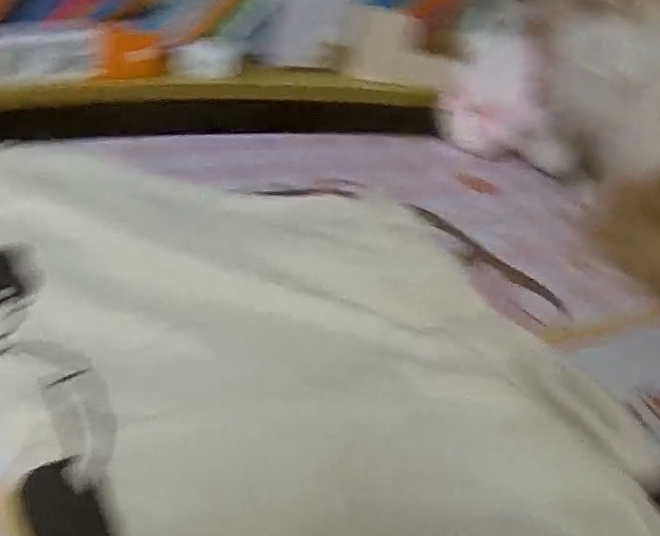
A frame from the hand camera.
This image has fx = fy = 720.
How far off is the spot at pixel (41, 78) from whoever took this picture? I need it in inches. Depth: 20.2 inches.
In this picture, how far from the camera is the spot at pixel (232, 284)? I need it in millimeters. It's roughly 364 millimeters from the lens.
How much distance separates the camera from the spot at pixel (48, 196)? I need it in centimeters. I'd estimate 36.7 centimeters.
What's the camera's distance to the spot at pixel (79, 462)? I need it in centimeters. The depth is 23.9 centimeters.
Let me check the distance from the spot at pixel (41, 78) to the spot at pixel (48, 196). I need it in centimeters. Estimated: 19.7 centimeters.
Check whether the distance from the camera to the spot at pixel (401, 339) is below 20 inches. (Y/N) Y
